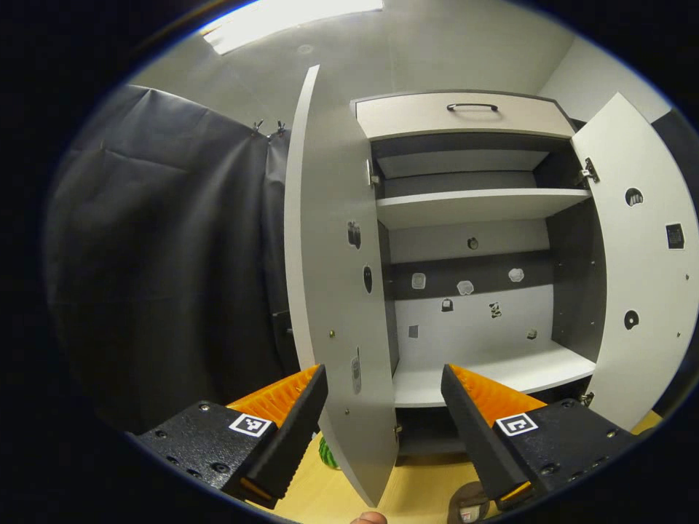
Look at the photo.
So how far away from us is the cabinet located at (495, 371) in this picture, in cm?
39.9 cm
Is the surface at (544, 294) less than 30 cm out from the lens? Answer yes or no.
no
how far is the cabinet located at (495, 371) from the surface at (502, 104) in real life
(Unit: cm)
68.6 cm
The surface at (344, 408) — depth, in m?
0.167 m
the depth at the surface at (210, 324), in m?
0.505 m
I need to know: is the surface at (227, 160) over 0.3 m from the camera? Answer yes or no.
yes
